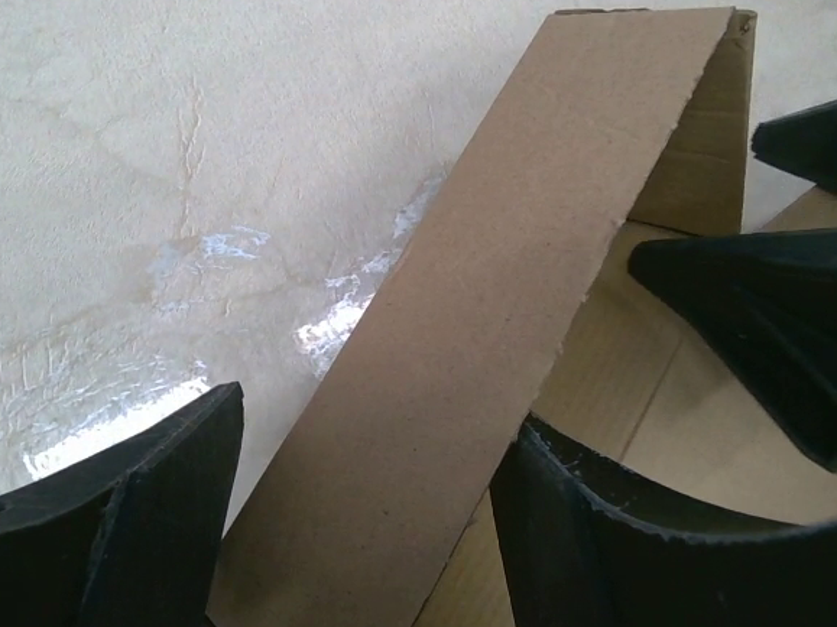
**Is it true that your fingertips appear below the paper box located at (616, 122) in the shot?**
yes

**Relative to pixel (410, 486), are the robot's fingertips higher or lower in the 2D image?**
higher

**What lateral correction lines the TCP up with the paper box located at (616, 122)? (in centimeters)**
right: 5.9 cm

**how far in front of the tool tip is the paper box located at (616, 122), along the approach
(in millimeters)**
35 mm

